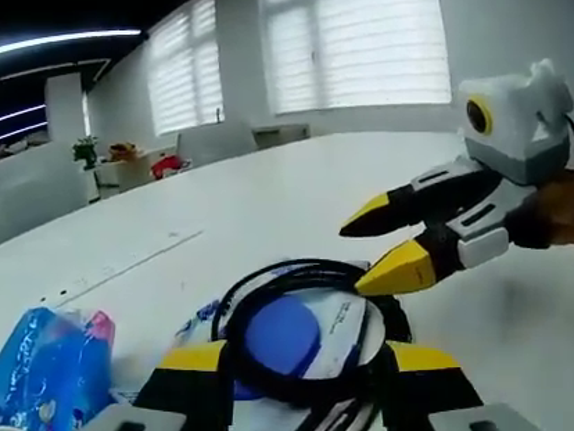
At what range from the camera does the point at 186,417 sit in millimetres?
52

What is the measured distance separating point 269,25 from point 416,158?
2364 millimetres

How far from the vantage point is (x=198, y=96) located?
3.23m

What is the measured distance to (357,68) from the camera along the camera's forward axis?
208.5 cm

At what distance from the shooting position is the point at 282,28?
2316 mm

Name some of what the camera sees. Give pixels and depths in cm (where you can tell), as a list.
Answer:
- blue wipes pack (35, 363)
- black cable (298, 334)
- white table (291, 204): 50.9 cm

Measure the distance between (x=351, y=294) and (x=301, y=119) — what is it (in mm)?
2482

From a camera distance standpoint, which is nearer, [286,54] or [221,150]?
[221,150]

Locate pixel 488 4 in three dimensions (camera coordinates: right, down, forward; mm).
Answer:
(1349, -1466, 1263)

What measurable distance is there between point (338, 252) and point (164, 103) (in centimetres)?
414.4

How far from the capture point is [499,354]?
14.2cm

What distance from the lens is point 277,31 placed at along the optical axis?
235.0 cm

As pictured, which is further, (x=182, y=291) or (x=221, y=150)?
(x=221, y=150)

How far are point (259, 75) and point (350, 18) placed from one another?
1.04 m

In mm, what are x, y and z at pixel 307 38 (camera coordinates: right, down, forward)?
(144, -1544, 2225)

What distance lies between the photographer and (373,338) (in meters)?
0.19

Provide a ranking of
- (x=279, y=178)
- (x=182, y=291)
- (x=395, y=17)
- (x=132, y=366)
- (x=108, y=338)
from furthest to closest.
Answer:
(x=395, y=17), (x=279, y=178), (x=182, y=291), (x=132, y=366), (x=108, y=338)

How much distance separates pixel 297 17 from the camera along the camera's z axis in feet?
7.20
